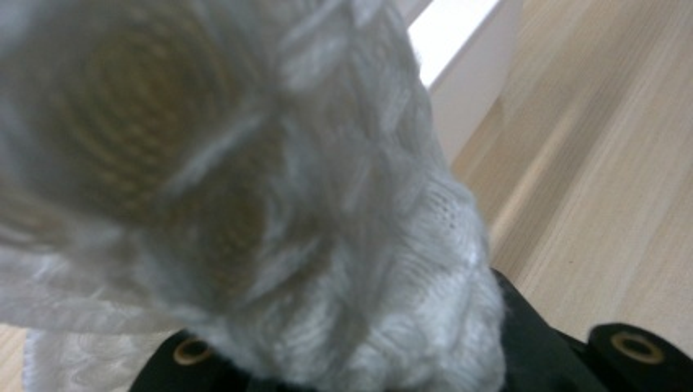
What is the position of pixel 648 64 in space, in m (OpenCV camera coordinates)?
(0.167, -0.073, 0.195)

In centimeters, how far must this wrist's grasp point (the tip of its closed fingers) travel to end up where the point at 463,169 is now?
9.9

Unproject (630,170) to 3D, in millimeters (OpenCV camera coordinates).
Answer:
(136, -12, 169)

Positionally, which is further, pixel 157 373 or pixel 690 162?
pixel 690 162

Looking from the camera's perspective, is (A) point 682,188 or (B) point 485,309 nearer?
(B) point 485,309

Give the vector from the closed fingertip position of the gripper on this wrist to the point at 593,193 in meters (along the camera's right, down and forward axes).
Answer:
(0.109, -0.003, 0.057)

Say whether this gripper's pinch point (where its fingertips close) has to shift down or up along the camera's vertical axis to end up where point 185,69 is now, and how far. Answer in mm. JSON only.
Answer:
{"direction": "up", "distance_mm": 20}

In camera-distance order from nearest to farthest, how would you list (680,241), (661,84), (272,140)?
(272,140)
(680,241)
(661,84)

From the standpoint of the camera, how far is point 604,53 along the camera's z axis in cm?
20.6

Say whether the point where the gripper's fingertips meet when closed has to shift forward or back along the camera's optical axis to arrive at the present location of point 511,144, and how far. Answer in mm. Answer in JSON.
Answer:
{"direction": "forward", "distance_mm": 81}

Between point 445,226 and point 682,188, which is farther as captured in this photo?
point 682,188

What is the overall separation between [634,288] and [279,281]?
158mm

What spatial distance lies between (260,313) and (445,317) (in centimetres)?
3.1

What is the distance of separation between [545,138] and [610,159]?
0.031 meters

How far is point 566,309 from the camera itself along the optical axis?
0.148 meters

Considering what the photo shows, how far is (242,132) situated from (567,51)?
23.2cm

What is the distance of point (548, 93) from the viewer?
202mm

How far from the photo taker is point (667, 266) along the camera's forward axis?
0.146 metres

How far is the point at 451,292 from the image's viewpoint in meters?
0.062

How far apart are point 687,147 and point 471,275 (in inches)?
6.97

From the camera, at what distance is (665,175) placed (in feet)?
0.538

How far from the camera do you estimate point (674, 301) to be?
0.460 ft

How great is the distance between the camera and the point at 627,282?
0.483 feet

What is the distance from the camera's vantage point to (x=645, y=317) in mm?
140

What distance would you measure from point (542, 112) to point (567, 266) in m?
0.090

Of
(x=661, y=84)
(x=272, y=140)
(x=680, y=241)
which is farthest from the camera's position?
(x=661, y=84)

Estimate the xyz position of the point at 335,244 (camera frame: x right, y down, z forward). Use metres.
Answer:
(-0.002, 0.008, 0.061)
